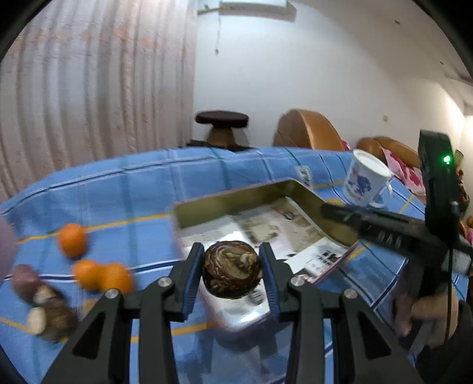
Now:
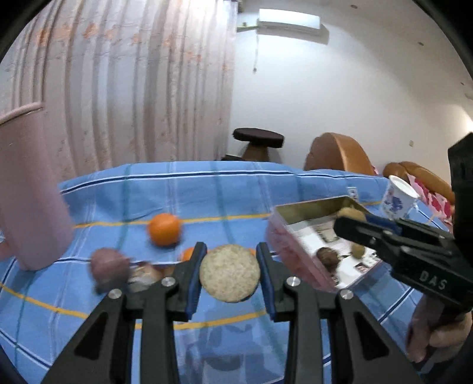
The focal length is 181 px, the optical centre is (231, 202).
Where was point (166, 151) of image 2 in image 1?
[123, 144]
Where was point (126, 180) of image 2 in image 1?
[48, 192]
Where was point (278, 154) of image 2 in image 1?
[245, 134]
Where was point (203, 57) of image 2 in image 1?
[160, 43]
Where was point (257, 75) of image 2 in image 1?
[219, 57]
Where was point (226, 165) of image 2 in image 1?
[138, 159]
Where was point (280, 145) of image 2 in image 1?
[245, 125]
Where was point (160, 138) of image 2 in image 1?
[117, 132]
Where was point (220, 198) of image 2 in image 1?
[127, 199]
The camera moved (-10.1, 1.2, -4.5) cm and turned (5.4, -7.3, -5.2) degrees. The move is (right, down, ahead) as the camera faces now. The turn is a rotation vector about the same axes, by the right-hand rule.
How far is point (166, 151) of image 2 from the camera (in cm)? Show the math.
Match in image 1: (123, 144)
Lens distortion: too large to triangulate
Estimated depth ≈ 123.0 cm
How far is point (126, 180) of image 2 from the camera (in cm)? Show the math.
Match in image 1: (48, 192)
Lens distortion: too large to triangulate
Estimated depth ≈ 26.5 cm
